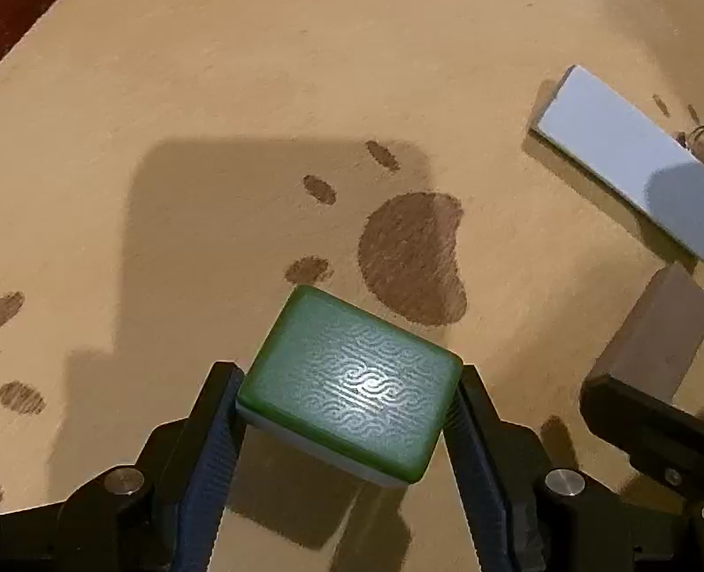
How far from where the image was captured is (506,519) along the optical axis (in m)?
0.072

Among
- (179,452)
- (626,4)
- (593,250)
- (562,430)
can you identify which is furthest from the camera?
(626,4)

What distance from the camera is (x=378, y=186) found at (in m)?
0.169

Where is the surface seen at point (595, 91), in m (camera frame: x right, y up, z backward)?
(0.088, 0.068, -0.173)

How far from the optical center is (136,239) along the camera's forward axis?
0.147m

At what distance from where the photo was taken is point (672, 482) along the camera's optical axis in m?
0.113

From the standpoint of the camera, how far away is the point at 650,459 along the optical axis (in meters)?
0.120

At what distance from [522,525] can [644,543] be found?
0.78 inches

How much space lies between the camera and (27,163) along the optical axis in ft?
0.476

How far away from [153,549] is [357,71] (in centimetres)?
16.4

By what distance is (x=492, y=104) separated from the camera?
190mm

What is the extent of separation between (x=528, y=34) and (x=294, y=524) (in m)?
0.207

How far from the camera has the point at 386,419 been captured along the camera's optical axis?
0.101 metres

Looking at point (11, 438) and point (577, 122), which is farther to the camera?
point (577, 122)

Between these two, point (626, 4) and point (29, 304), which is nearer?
point (29, 304)

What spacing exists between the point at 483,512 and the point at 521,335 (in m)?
0.091

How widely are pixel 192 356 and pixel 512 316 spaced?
0.316 ft

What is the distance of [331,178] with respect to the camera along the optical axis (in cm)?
16.6

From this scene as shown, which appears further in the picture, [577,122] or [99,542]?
[577,122]

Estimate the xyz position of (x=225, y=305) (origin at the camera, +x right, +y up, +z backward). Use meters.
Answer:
(-0.035, -0.006, -0.147)

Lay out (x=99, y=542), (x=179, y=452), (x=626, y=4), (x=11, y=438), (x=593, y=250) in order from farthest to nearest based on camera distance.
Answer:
(x=626, y=4) → (x=593, y=250) → (x=11, y=438) → (x=179, y=452) → (x=99, y=542)

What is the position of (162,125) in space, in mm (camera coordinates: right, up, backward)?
(-60, 50, -159)
